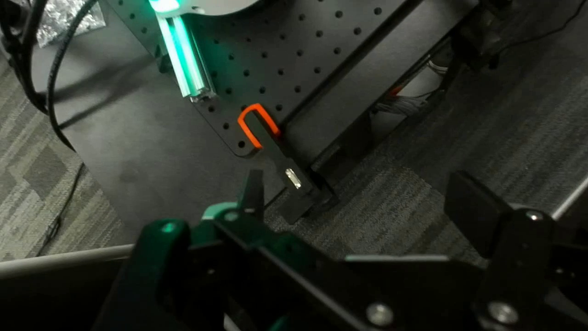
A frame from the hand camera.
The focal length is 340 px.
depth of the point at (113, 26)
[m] Around 0.474 metres.
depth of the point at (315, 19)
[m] Around 0.370 metres.
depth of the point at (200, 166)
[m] Around 0.412 metres.
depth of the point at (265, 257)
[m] Around 0.089 metres.
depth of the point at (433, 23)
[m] Around 0.341 metres.
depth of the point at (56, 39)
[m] Around 0.493 metres.
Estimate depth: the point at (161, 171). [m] Around 0.426 metres.
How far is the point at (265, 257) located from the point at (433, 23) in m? Around 0.337 metres.
